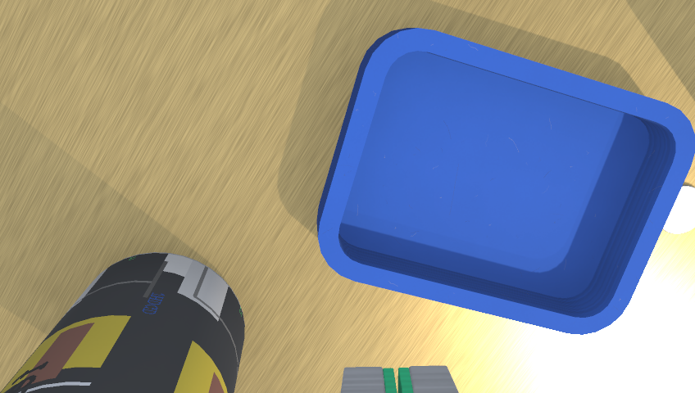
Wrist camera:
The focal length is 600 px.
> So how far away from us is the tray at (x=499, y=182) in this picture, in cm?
Around 23.5 centimetres.
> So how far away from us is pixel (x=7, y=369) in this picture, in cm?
Around 24.6 centimetres.
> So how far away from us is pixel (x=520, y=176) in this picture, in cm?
Around 23.5 centimetres.
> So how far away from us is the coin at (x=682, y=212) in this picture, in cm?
Around 24.5 centimetres.
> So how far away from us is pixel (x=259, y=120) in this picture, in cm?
Around 22.5 centimetres.
